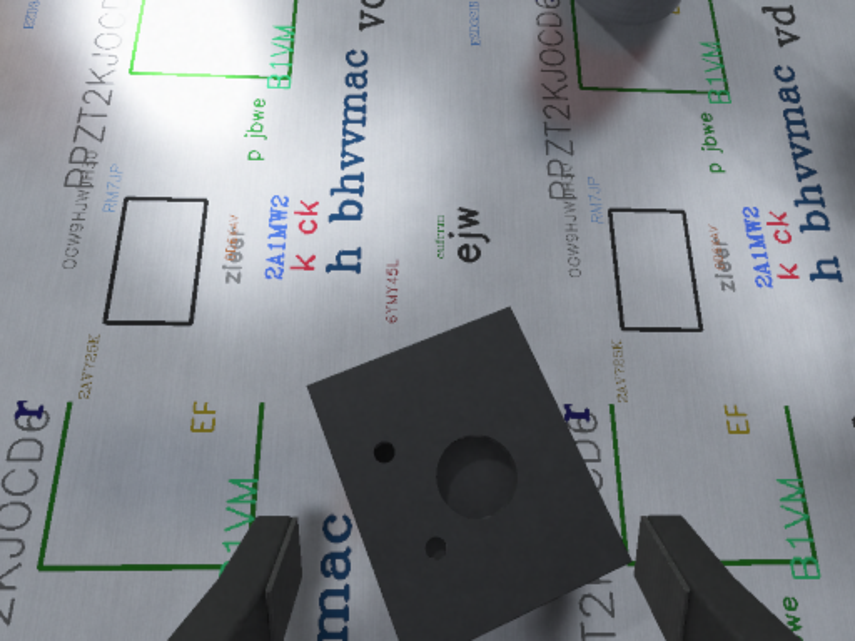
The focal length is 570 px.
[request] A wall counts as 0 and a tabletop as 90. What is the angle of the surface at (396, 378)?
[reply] roughly 90°
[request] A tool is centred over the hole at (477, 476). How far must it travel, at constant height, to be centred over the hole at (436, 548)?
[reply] roughly 23 mm
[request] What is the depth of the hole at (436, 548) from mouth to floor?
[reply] roughly 3 mm
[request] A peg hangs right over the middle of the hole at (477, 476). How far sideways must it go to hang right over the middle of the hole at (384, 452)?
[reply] roughly 28 mm
